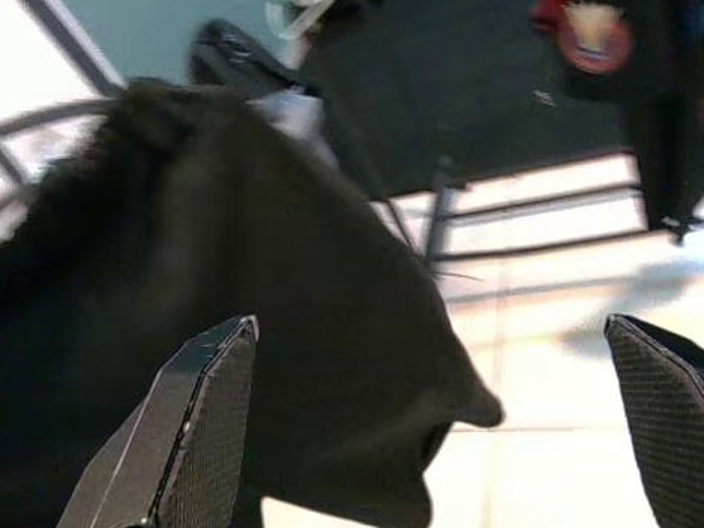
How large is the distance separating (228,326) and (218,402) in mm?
26

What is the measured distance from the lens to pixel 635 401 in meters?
0.103

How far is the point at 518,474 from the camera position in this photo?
0.852 metres

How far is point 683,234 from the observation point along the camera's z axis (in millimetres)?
901

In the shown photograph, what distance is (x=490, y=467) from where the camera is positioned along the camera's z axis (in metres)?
0.873

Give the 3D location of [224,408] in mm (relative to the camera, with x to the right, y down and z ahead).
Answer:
(-19, 21, 92)

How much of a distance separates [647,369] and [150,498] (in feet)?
0.251

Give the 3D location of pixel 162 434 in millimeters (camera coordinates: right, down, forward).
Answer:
(-24, 22, 80)

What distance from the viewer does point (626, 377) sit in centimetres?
10.7

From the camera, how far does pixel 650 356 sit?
0.317ft

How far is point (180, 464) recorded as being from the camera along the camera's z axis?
0.076m

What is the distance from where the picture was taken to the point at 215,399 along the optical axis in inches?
3.49

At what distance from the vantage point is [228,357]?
9.7cm

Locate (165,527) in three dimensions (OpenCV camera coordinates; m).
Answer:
(-0.021, 0.030, 0.071)

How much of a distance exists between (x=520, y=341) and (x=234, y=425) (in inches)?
37.18
